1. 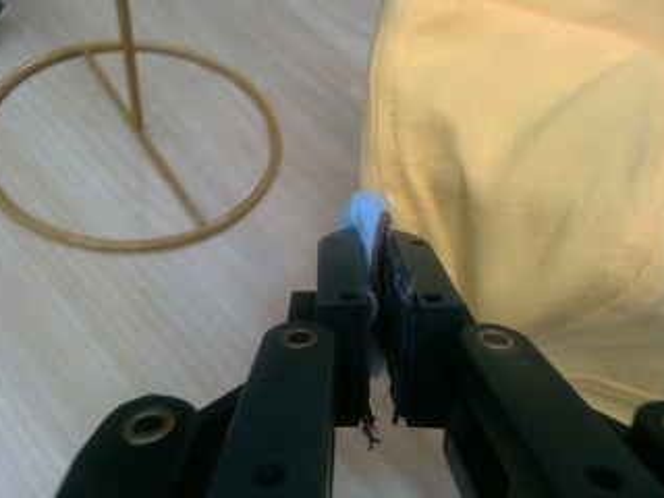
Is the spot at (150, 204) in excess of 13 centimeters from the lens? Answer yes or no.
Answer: yes
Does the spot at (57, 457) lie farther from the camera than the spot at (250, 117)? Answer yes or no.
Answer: no
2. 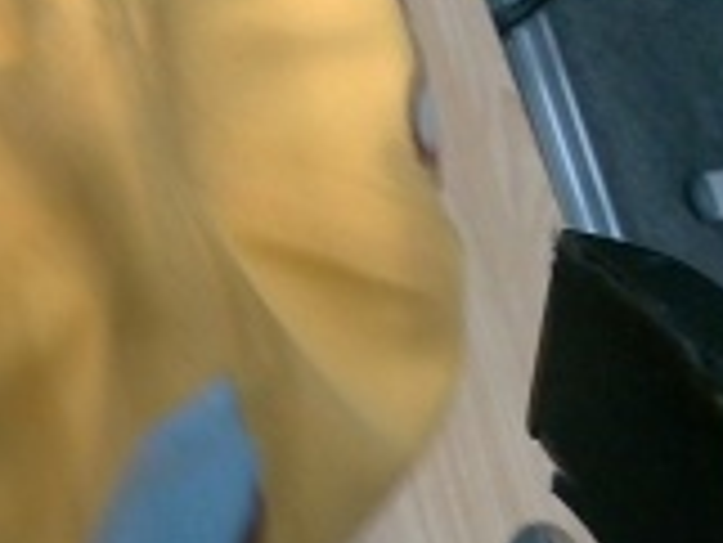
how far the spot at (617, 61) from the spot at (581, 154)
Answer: About 18.0 centimeters.
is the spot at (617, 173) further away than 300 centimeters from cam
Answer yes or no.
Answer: no
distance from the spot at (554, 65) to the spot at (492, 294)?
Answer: I get 101.1 centimeters.
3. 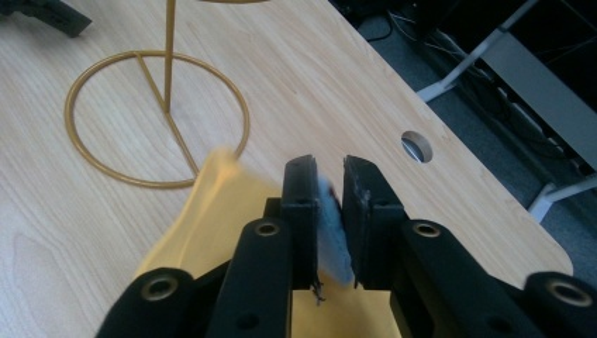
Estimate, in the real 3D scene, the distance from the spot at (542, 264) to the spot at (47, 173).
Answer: Roughly 53.6 centimeters.
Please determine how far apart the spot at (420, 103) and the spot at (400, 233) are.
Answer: I get 42.6 centimeters.
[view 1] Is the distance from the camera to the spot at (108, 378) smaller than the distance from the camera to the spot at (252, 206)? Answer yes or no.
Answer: yes
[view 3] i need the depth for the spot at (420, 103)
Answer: Around 45.2 centimeters.
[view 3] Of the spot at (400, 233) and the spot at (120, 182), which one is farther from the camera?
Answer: Farther: the spot at (120, 182)
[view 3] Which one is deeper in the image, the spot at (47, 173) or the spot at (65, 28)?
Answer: The farther one is the spot at (65, 28).
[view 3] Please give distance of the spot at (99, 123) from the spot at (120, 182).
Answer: That's roughly 6.1 centimeters.
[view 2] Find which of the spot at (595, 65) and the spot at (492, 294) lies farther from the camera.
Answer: Farther: the spot at (595, 65)
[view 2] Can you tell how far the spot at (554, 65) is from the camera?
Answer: Estimated at 144.9 centimeters.
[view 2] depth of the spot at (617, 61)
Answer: Its depth is about 151.8 centimeters.
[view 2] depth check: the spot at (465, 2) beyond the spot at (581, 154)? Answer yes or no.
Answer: no
